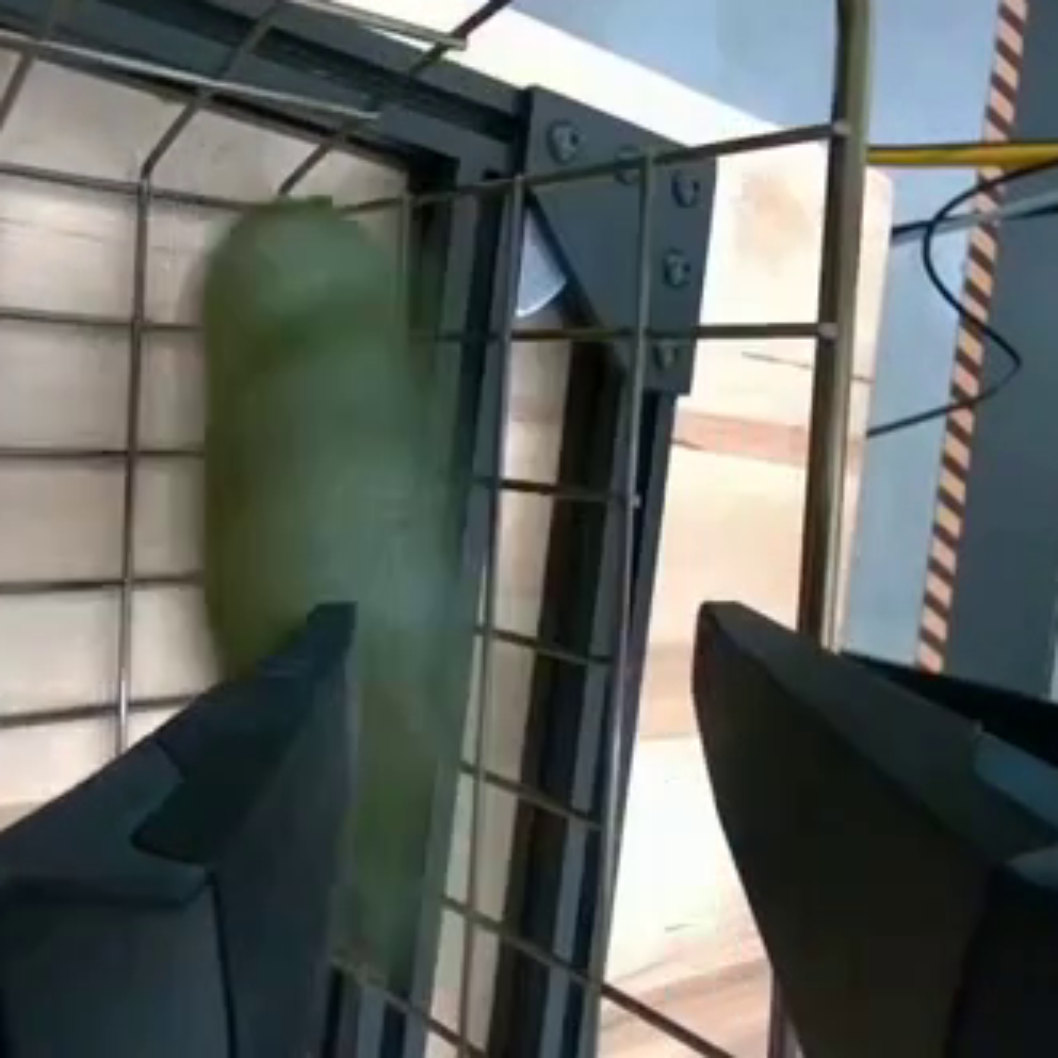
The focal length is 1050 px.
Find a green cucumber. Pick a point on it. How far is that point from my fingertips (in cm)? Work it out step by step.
Where the fingertips would meet: at (559, 660), depth ≈ 10.9 cm
Green cucumber: at (327, 490), depth ≈ 21.6 cm
Ahead = object depth - fingertip depth = 21.6 - 10.9 = 10.7 cm
Right of the fingertips ≈ -3.7 cm
Down from the fingertips ≈ -1.7 cm
Total distance = √(ahead² + right² + down²) = √(10.7² + (-3.7)² + (-1.7)²) = 11.4 cm
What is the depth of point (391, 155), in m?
0.233
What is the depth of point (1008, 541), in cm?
205.0
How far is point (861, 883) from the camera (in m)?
0.074
